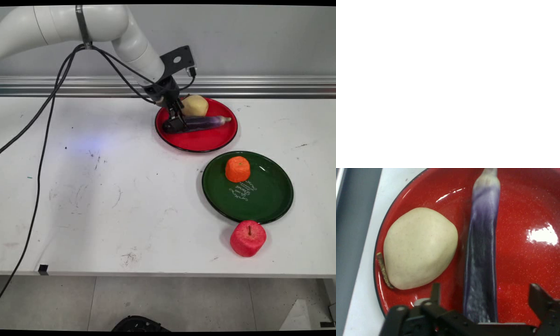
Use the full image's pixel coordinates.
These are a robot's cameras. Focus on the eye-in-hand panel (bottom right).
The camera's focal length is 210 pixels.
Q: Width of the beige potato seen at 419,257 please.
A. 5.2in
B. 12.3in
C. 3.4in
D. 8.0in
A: C
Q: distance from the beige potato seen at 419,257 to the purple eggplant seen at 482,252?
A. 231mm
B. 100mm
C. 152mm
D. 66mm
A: D
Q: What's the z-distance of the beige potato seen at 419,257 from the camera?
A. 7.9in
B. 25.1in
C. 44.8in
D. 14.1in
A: A
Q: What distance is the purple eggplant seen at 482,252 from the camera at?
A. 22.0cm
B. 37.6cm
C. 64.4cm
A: A
